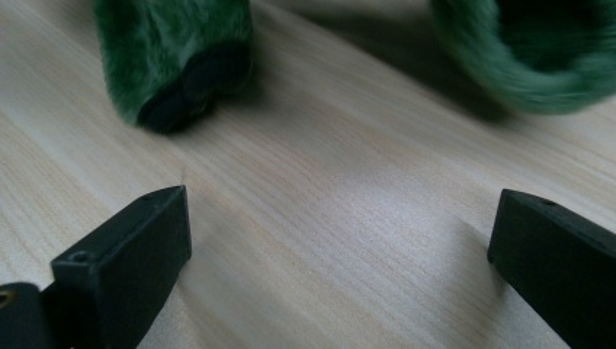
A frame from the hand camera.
Camera distance of point 480,87?
Answer: roughly 12.8 centimeters
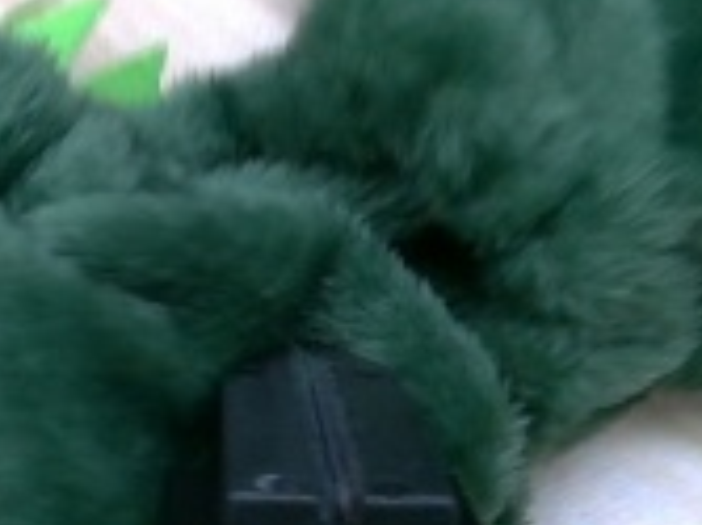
Camera distance of point 493,56?
Answer: roughly 10.6 centimeters
